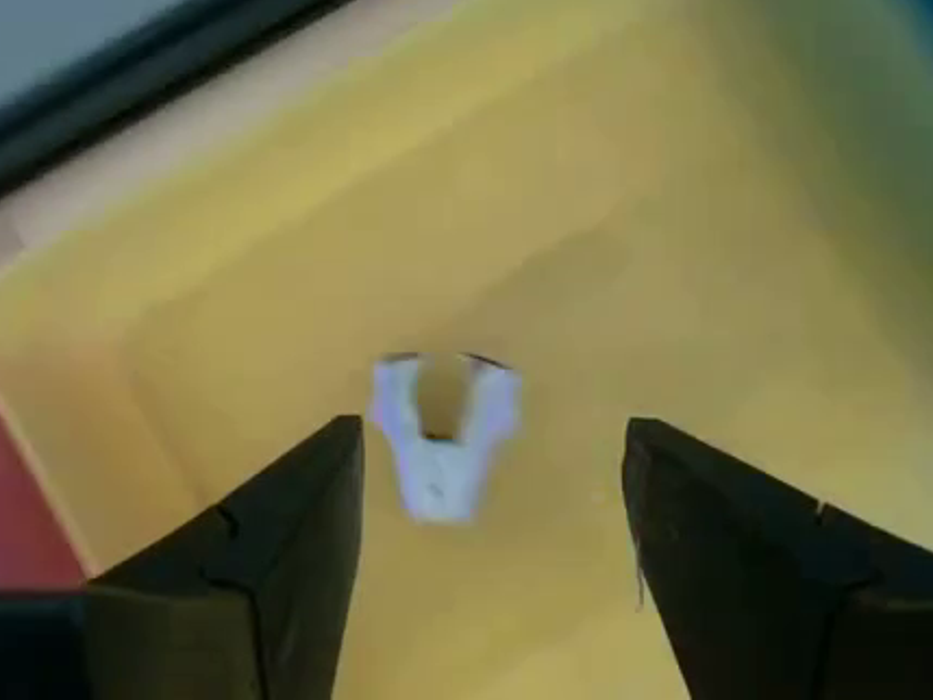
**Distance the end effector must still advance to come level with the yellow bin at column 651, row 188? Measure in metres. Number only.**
0.137

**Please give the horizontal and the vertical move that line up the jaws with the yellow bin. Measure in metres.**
right 0.065 and up 0.016

